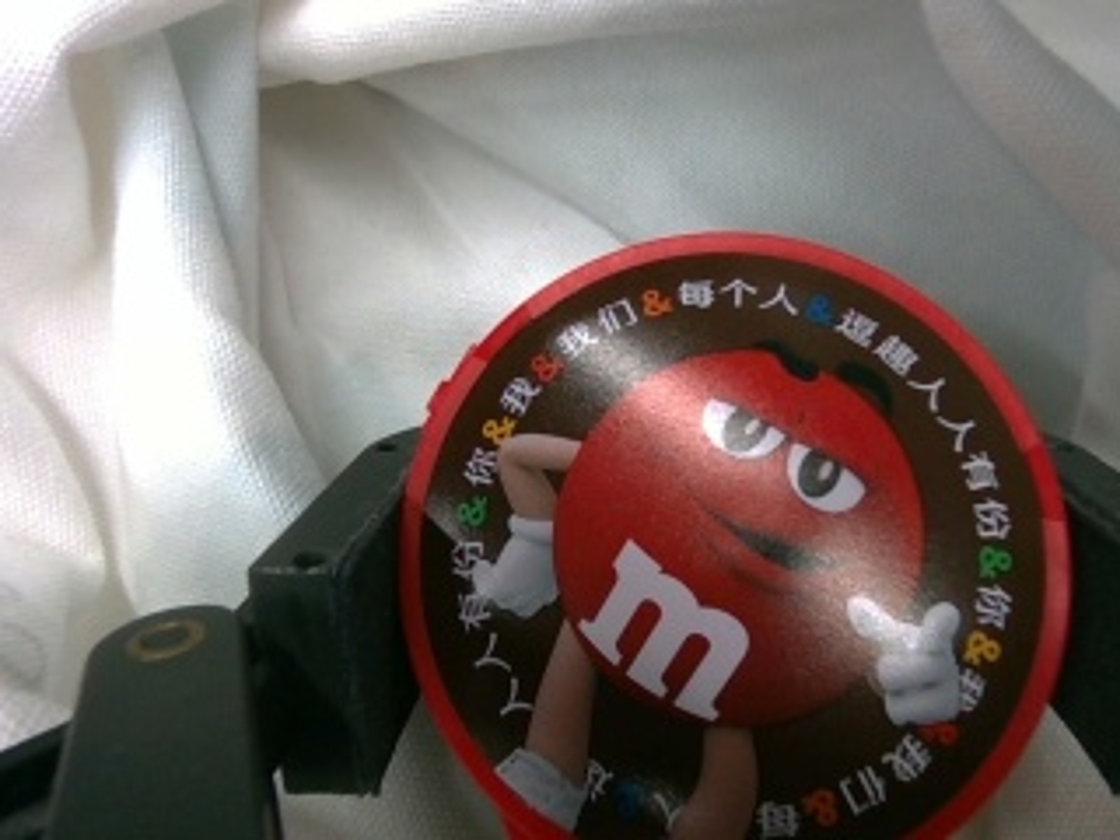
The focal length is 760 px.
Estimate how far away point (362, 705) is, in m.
0.064
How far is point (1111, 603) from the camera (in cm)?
6.6
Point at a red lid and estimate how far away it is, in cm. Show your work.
Location: (736, 533)
Edge pixels: (404, 537), (1065, 537)
Apparent size = 1065 - 404 = 661 px
Real size ~ 6.2 cm
Depth = focal length * real size / apparent size = 760 * 6.2 / 661 = 7.1 cm
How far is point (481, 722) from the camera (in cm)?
7.0
